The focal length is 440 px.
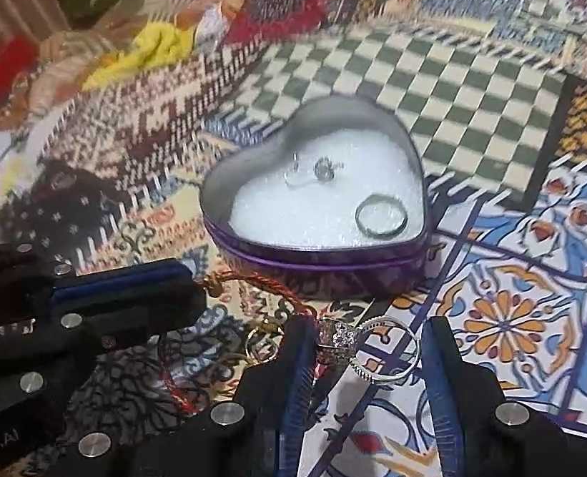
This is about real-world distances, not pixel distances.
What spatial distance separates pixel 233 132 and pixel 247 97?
2.7 cm

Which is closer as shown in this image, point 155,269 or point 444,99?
point 155,269

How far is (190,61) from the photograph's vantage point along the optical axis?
0.34m

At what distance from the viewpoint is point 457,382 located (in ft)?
0.28

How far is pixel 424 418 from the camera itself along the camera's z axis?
141 millimetres

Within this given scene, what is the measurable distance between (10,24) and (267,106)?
6.045 feet

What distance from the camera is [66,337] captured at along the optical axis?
11.5 centimetres

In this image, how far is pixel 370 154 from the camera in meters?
0.20

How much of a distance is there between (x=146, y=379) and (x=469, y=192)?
0.571 ft

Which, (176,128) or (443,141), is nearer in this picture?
(443,141)

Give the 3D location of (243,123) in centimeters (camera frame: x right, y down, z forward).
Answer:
(-3.3, -7.3, 27.6)

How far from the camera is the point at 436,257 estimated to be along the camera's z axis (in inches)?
7.40

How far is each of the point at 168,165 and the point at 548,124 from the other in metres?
0.24

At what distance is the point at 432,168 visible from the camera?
0.22 meters

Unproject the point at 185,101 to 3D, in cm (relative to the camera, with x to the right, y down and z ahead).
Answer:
(-8.4, -10.1, 31.6)

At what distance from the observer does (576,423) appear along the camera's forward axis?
0.389ft

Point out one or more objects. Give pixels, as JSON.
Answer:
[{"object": "plain ring", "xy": [380, 218]}]

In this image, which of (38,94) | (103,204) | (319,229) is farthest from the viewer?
(38,94)
